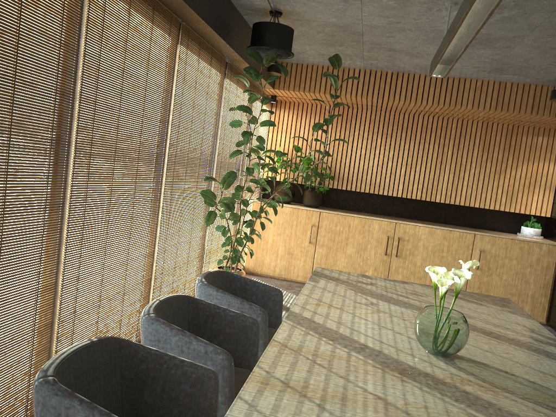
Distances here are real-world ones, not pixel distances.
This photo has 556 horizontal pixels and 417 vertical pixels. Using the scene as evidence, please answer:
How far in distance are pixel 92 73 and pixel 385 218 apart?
5.66 metres

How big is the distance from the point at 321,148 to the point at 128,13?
534 centimetres

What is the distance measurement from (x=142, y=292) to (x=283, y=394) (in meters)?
2.78

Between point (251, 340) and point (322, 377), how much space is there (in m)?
1.10

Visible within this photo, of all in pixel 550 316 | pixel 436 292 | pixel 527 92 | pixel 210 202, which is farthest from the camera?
pixel 550 316

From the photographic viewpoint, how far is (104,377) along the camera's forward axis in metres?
2.26

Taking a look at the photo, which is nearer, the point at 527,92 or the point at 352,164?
the point at 527,92

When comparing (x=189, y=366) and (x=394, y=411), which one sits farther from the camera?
(x=189, y=366)

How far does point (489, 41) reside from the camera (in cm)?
519

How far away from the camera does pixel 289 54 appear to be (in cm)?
510

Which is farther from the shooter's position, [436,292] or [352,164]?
[352,164]

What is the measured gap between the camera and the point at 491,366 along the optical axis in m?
2.60

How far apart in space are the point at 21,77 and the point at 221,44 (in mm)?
2842

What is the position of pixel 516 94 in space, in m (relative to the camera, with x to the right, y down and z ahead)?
(3.41, -1.63, 6.89)

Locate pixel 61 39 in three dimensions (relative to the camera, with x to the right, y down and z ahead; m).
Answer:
(-1.28, -1.00, 2.84)

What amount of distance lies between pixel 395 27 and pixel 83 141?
3539mm

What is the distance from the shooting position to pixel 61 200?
312 cm

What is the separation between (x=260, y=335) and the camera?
137 inches

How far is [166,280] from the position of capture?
16.3ft

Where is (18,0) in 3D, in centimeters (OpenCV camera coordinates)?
(-133, -107, 247)

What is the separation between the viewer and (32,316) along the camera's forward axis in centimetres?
294

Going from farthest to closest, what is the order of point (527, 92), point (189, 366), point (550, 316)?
1. point (550, 316)
2. point (527, 92)
3. point (189, 366)

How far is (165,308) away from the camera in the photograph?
300cm
